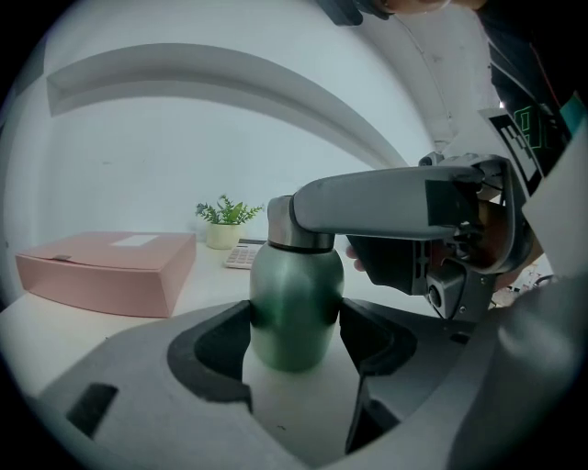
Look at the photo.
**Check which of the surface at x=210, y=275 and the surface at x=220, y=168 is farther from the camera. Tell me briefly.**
The farther one is the surface at x=220, y=168.

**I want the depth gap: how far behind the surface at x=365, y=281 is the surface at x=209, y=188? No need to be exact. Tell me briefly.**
Something like 16 centimeters.

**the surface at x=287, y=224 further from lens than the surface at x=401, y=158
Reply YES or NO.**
NO

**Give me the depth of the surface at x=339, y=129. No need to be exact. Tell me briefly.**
Roughly 68 centimeters.

